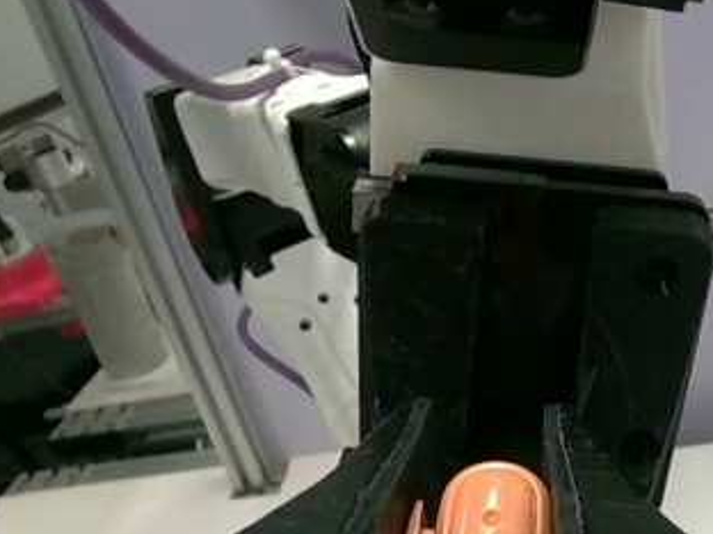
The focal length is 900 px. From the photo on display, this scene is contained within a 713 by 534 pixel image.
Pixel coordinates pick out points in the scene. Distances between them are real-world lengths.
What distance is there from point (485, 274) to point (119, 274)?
998 millimetres

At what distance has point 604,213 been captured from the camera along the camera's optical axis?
15.2 centimetres

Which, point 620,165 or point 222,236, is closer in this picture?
point 620,165

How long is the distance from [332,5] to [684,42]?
0.850 feet

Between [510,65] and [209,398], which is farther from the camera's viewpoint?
[209,398]

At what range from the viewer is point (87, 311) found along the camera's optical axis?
1134 millimetres

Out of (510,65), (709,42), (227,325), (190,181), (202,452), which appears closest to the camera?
(510,65)

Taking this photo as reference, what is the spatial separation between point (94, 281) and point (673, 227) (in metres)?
1.03

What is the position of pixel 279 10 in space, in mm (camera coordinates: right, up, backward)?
(-53, 187, -684)

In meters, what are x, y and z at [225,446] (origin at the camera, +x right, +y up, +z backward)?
(-0.116, -0.163, -0.841)

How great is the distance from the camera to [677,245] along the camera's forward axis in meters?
0.15

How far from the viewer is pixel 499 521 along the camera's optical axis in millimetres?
101

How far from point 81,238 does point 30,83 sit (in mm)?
1218

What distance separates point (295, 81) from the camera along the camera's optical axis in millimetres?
401

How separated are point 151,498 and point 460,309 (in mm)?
794

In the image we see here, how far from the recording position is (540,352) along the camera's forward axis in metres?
0.17

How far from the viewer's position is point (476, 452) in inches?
6.72

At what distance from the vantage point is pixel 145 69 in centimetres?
72.3

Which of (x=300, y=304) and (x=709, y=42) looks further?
(x=709, y=42)

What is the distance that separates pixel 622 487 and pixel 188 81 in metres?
0.40

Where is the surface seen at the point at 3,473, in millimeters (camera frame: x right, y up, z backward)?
(-938, -562, -2592)

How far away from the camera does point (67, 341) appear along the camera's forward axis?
5.694ft

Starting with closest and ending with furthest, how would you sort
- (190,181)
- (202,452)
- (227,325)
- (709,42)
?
(190,181), (709,42), (227,325), (202,452)
